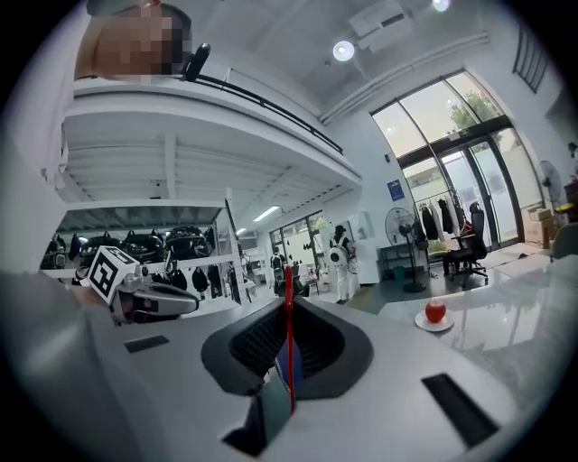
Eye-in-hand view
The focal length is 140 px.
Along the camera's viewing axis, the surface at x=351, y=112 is 10.2 ft out.
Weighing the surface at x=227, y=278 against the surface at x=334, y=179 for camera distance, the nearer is the surface at x=334, y=179.
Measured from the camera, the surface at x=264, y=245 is 17.5 ft away.
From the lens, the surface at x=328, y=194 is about 12.8 ft away.
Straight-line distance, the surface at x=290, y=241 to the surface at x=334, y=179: 10.4 ft.
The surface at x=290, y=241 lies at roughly 17.2 ft from the camera.
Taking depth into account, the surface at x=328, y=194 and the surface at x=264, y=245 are 10.1 ft apart.
